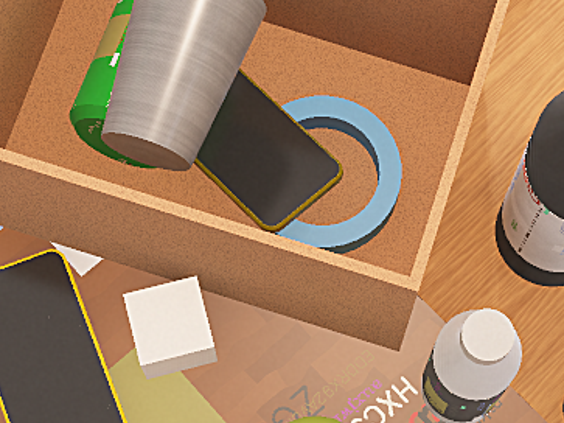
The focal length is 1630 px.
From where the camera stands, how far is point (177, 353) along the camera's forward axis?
1.030 metres

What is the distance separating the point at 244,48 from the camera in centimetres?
99.0

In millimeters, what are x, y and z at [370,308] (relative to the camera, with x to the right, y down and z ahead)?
(54, 59, 988)

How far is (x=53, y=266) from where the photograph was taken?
3.566 ft

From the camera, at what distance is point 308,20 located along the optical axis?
3.650 ft

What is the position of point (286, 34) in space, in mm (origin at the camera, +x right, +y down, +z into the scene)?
(3, -122, 1137)

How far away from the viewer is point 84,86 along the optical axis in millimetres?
1037

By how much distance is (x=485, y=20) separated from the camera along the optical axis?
1018mm

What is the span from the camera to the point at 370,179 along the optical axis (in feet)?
3.633

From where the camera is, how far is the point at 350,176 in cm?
110.8

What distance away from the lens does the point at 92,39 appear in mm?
1137
